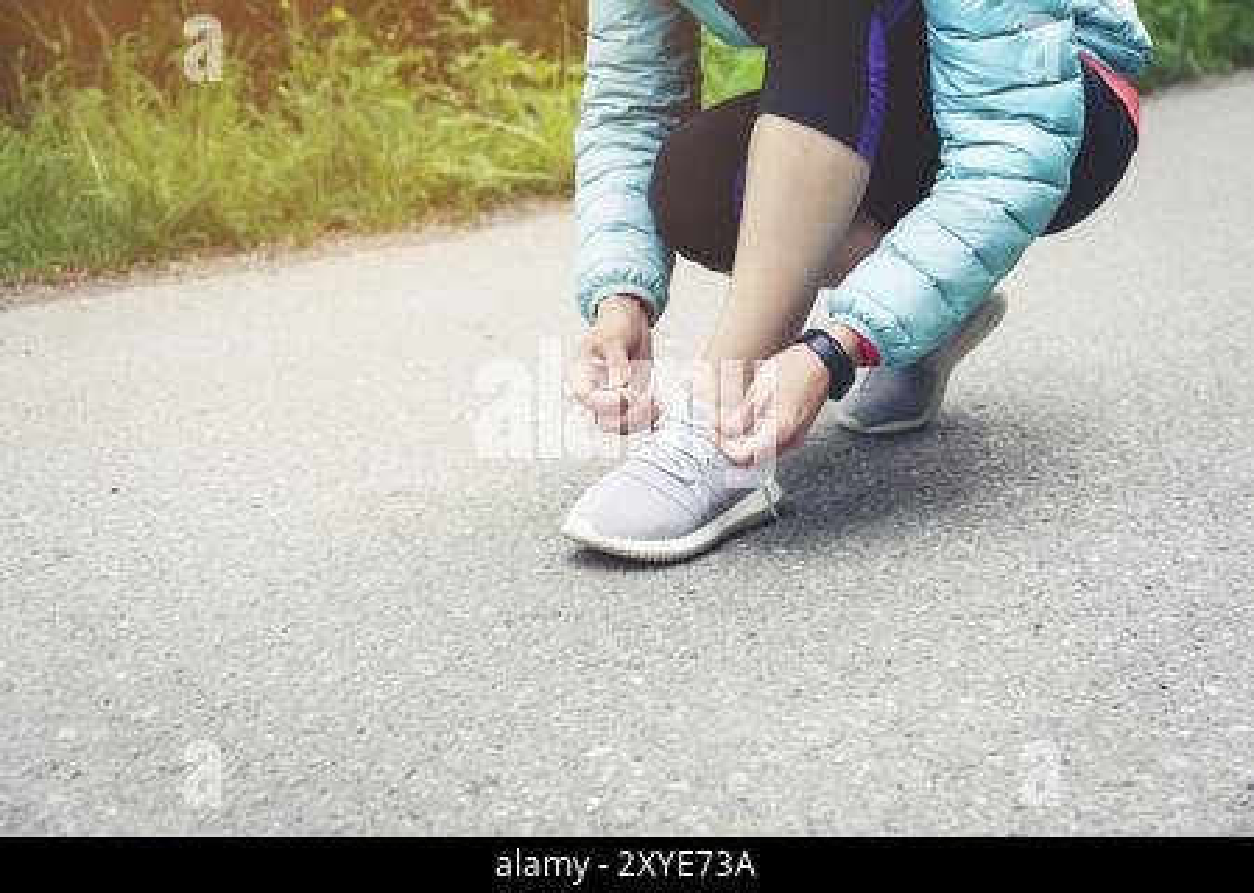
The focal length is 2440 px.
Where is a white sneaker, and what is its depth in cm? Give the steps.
Pixel: (674, 495)
Edges: (565, 534), (769, 475)
Apparent size = √((769 − 565)² + (534 − 475)²) = 212 px
Actual size ≈ 19.9 cm
Depth = focal length × actual size / apparent size = 2440 × 19.9 / 212 = 229.0 cm
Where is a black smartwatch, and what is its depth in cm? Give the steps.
Pixel: (830, 361)
Edges: (814, 330), (847, 392)
Apparent size = √((847 − 814)² + (392 − 330)²) = 70 px
Actual size ≈ 6.4 cm
Depth = focal length × actual size / apparent size = 2440 × 6.4 / 70 = 223.1 cm
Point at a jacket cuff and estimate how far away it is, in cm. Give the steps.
Pixel: (624, 288)
Edges: (579, 297), (666, 291)
Apparent size = √((666 − 579)² + (297 − 291)²) = 87 px
Actual size ≈ 8.6 cm
Depth = focal length × actual size / apparent size = 2440 × 8.6 / 87 = 241.2 cm
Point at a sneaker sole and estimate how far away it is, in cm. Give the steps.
Pixel: (685, 542)
Edges: (562, 534), (775, 514)
Apparent size = √((775 − 562)² + (534 − 514)²) = 214 px
Actual size ≈ 20.2 cm
Depth = focal length × actual size / apparent size = 2440 × 20.2 / 214 = 230.3 cm
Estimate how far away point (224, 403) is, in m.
2.943
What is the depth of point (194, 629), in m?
2.193
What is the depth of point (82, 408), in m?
2.948
